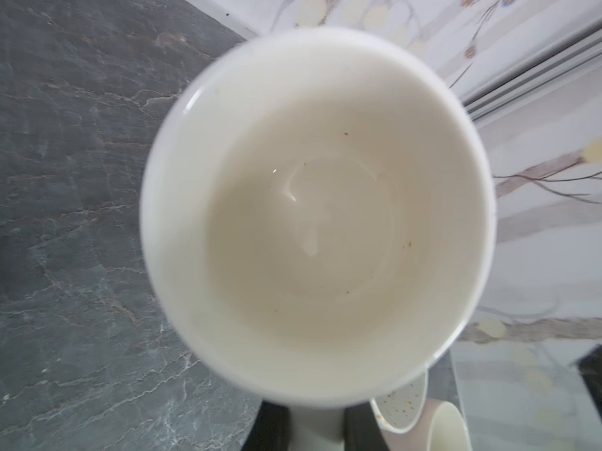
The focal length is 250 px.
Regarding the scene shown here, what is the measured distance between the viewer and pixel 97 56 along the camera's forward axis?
0.213m

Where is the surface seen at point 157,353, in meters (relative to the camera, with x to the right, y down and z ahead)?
(-0.102, 0.086, 0.189)

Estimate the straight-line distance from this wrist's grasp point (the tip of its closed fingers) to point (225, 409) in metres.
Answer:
0.155

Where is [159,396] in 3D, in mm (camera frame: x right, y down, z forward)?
(-98, 111, 184)

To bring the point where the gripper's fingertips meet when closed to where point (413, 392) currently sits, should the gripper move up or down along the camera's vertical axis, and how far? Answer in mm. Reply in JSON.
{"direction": "down", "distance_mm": 90}

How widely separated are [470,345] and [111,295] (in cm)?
61.2

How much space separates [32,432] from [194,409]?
8.4cm

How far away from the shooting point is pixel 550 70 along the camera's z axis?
41.7 centimetres

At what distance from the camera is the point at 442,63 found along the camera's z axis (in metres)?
0.433

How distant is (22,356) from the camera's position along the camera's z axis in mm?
153

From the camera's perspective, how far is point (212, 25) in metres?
0.294

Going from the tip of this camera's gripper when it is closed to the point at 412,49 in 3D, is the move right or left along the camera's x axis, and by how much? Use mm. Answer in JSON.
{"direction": "right", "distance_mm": 181}

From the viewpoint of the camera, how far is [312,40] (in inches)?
2.14

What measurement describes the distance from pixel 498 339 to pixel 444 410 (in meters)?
0.363

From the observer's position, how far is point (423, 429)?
0.201m

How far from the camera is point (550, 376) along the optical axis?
408mm

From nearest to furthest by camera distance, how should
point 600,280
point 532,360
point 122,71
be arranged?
1. point 122,71
2. point 600,280
3. point 532,360

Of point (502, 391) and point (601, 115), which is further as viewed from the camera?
point (502, 391)

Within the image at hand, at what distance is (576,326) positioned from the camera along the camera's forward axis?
1.271 ft

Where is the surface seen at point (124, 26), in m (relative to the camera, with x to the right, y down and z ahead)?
(-0.155, -0.164, 0.232)

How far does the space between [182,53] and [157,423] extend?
0.983ft

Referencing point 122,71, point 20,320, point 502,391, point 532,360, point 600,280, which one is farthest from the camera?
point 502,391

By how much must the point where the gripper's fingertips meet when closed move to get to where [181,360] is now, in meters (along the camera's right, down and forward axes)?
(-0.095, 0.045, 0.102)

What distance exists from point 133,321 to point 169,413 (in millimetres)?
65

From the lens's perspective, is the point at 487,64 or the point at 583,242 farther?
the point at 487,64

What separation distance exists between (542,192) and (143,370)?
0.620 meters
